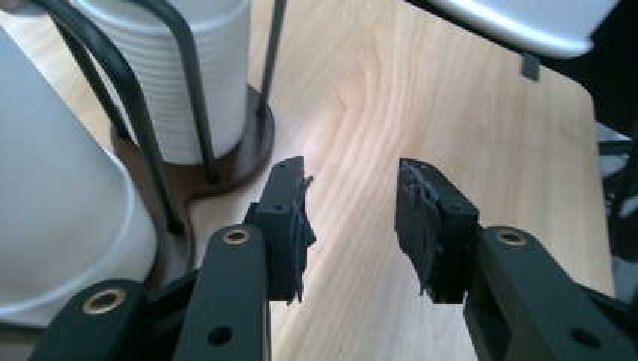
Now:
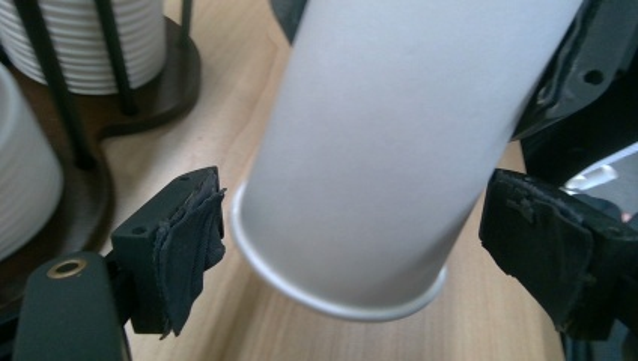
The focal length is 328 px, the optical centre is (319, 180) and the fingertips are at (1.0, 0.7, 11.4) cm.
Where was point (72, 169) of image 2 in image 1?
[165, 232]
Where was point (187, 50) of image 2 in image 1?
[264, 117]
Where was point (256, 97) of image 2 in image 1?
[322, 159]
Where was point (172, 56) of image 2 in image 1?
[250, 123]
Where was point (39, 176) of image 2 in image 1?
[142, 239]
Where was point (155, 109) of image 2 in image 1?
[233, 175]
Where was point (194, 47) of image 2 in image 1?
[270, 112]
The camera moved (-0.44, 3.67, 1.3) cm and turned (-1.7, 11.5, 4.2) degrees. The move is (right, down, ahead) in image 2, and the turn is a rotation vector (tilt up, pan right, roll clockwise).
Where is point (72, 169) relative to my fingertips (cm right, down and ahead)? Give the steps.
Same point in image 1: (165, 232)
Lens distortion: small
Without the rotation = (165, 232) rotated by (1.7, -11.5, -4.2) degrees = (81, 243)
Shift in y = 243 − 169 = 74 px
Pixels from centre = 243 − 180 = 63 px
Depth = (focal length × move down − pixels from centre × move ahead) ÷ shift = (328 × 3.67 − 63 × 1.3) ÷ 74 = (1203.76 − 81.9) ÷ 74 = 1121.86 ÷ 74 = 15.2 cm
Right of the camera = (x − centre x) × depth ÷ focal length = (72 − 319) × 15.2 ÷ 328 = -11.4 cm
Down from the camera = (y − centre y) × depth ÷ focal length = (169 − 180) × 15.2 ÷ 328 = -0.5 cm
From the fingertips = (right, down, depth) − fingertips = (-11.4, -0.5, 15.2) − (1.0, 0.7, 11.4) = (-12.4, -1.2, 3.8) cm
Would the fingertips close on that exact spot? no
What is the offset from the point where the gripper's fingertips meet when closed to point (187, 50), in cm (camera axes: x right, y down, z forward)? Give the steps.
Same point in image 1: (264, 117)
Lens distortion: small
Without the rotation = (264, 117) rotated by (1.7, -11.5, -4.2) degrees = (187, 110)
Shift in y = 110 − 50 = 60 px
Pixels from centre = 110 − 180 = -70 px
Depth = (focal length × move down − pixels from centre × move ahead) ÷ shift = (328 × 3.67 − (-70) × 1.3) ÷ 60 = (1203.76 − (-91)) ÷ 60 = 1294.76 ÷ 60 = 21.6 cm
Right of the camera = (x − centre x) × depth ÷ focal length = (187 − 319) × 21.6 ÷ 328 = -8.7 cm
Down from the camera = (y − centre y) × depth ÷ focal length = (50 − 180) × 21.6 ÷ 328 = -8.6 cm
From the fingertips = (right, down, depth) − fingertips = (-8.7, -8.6, 21.6) − (1.0, 0.7, 11.4) = (-9.7, -9.3, 10.2) cm
Would the fingertips close on that exact spot? no
